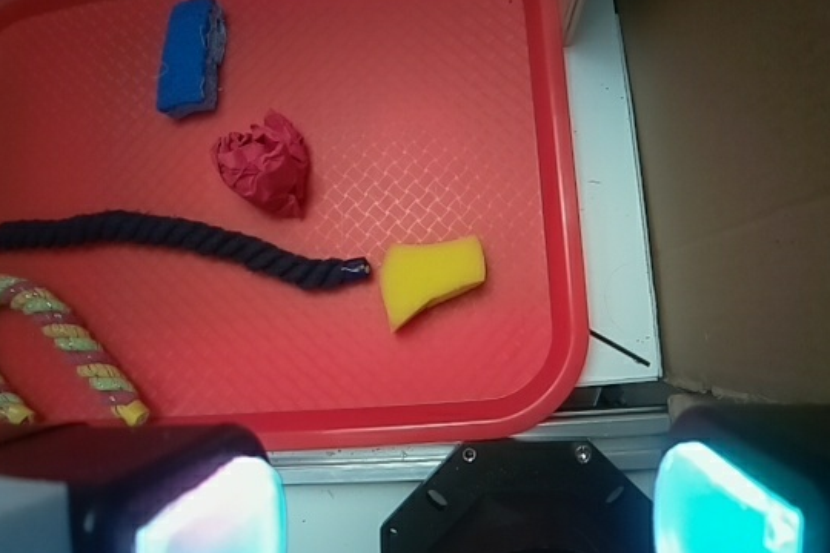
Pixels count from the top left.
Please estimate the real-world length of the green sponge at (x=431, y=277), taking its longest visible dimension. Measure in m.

About 0.061 metres.

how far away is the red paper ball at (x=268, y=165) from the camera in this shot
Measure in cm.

The camera is 26.0 centimetres from the red paper ball at (x=268, y=165).

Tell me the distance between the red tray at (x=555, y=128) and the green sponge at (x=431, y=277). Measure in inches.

They're about 4.4 inches apart.

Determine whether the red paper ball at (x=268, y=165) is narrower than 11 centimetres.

Yes.

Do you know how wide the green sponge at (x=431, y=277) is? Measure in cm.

Close to 3.5 centimetres.

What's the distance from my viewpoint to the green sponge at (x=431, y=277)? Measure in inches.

That's 10.7 inches.

